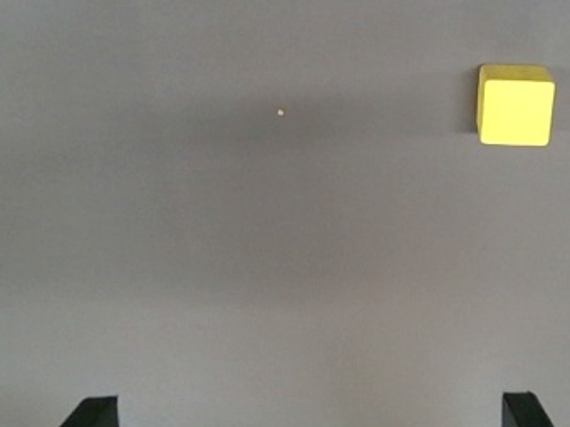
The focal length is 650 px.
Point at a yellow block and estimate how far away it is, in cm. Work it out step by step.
Position in the image: (515, 92)
Opposite edges: (516, 66), (516, 144)
Size in the image = 144 - 66 = 78 px
Real size ≈ 6.0 cm
Depth = focal length × real size / size in the image = 650 × 6.0 / 78 = 50.0 cm
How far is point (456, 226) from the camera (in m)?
0.562
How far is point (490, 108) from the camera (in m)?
0.471
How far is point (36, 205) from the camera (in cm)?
60.5
